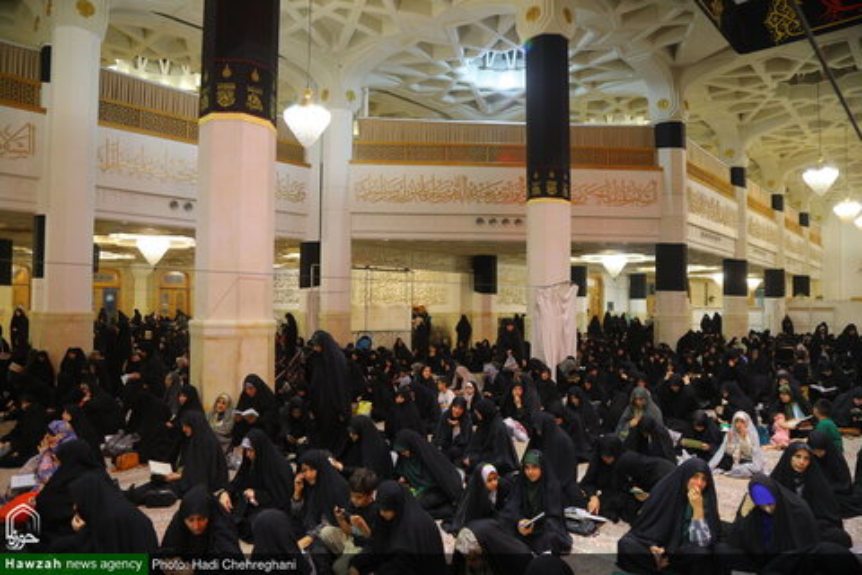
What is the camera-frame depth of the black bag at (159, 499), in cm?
361.5
